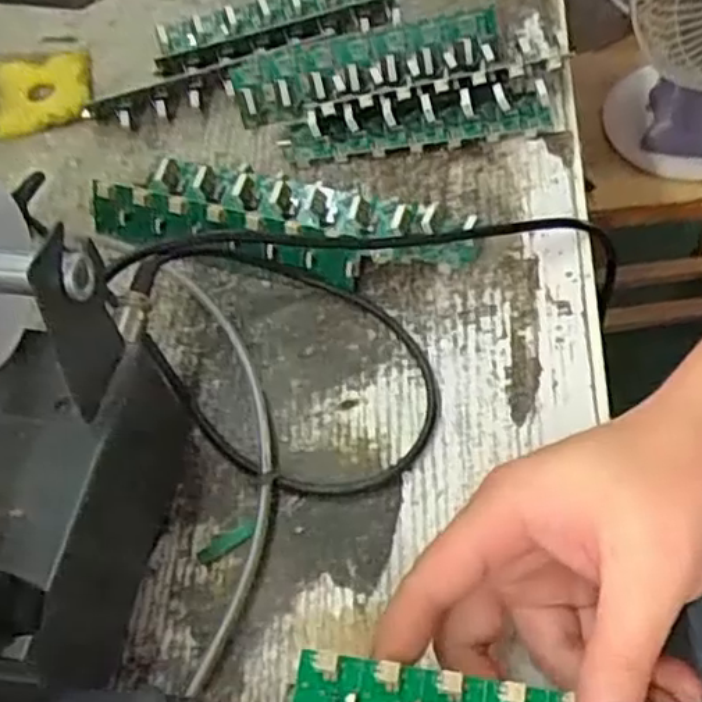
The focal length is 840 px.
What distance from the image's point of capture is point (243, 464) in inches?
13.98

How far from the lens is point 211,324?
0.40 meters

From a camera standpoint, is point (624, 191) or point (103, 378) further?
point (624, 191)

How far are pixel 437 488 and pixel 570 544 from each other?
0.09 metres

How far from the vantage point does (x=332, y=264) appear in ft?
1.28

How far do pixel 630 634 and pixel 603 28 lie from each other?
1.05 meters

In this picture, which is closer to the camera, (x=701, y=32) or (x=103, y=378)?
(x=103, y=378)

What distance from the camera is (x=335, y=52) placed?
0.45m

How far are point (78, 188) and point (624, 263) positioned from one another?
0.81 metres

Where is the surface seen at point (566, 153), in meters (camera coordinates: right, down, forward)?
(0.109, -0.099, 0.426)

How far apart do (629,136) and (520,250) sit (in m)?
0.54

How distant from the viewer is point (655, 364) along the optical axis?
110.9cm

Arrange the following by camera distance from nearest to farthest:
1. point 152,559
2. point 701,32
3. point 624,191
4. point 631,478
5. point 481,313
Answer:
point 631,478, point 152,559, point 481,313, point 701,32, point 624,191

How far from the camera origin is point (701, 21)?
642 millimetres

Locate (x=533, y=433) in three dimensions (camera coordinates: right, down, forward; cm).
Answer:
(7.7, 3.5, 35.0)

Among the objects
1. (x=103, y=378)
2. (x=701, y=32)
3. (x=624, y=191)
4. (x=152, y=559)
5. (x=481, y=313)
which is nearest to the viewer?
(x=103, y=378)

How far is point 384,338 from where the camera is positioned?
381mm

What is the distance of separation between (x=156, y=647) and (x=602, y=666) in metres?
0.17

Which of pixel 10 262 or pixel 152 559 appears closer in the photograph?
pixel 10 262

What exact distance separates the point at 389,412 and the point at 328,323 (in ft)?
0.18

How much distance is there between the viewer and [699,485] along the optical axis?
25.1cm

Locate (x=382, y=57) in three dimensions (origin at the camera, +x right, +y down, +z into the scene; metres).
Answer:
(0.017, -0.152, 0.449)

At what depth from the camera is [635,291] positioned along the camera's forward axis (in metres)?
1.09
